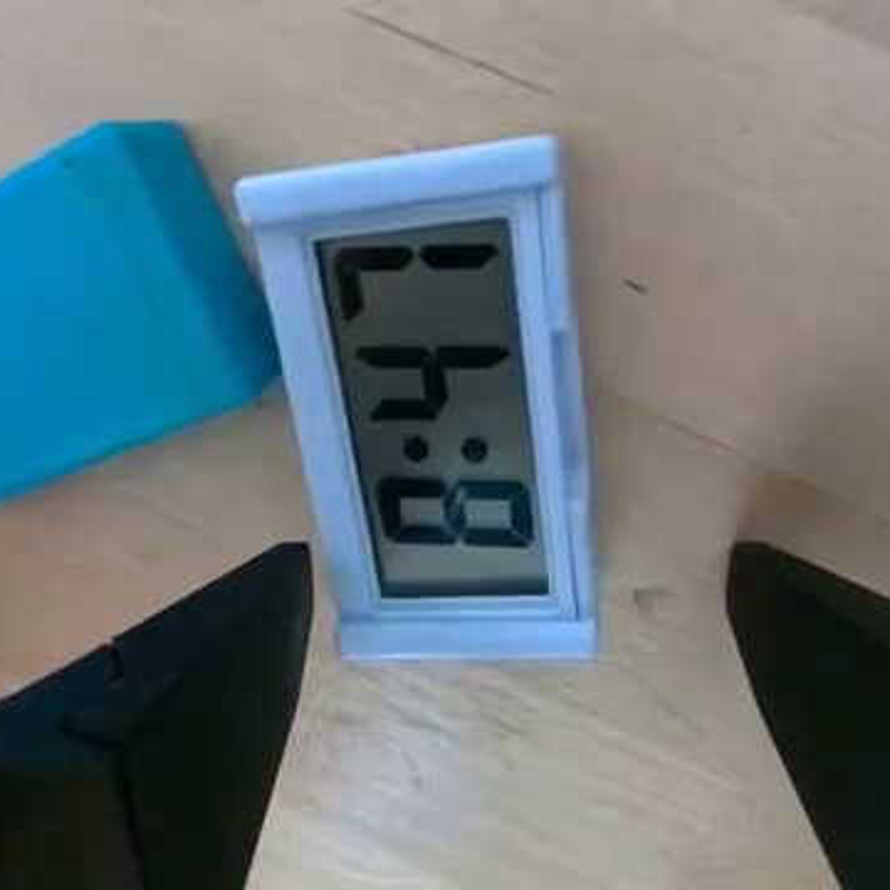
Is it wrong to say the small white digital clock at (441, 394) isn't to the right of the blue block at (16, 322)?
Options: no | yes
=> yes
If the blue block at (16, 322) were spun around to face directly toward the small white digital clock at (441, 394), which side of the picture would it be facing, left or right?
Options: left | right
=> right
